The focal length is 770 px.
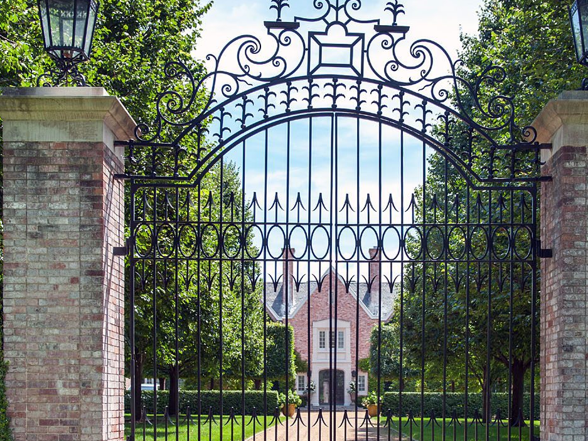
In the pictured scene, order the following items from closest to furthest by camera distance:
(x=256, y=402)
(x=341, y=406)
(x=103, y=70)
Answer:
(x=103, y=70) < (x=256, y=402) < (x=341, y=406)

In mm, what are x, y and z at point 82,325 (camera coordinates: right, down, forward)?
(-1910, 957, 7010)

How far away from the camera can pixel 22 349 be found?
701 centimetres

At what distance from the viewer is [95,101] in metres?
7.07

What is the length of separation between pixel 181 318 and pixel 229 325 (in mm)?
4149

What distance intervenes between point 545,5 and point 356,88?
4107 millimetres

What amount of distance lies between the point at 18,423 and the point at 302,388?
120 ft

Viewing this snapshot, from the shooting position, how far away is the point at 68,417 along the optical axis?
22.7ft

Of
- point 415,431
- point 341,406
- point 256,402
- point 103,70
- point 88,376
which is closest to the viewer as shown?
point 88,376

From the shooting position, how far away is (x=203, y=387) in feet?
112

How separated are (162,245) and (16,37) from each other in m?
4.42

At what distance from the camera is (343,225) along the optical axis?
7.58 metres

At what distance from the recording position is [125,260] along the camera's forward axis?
25.7 ft

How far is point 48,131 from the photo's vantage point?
7.21 m

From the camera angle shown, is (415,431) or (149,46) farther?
(415,431)

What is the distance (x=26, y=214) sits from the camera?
7127mm

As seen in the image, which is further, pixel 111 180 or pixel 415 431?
pixel 415 431

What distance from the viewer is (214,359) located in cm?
2287

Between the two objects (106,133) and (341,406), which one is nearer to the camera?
(106,133)

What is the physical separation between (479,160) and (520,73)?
70.2 inches

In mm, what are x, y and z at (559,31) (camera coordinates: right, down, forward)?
(3367, -2401, 9706)

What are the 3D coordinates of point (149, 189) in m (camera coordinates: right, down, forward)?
(-1.51, -0.32, 8.14)

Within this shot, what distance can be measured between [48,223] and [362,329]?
41.4 metres
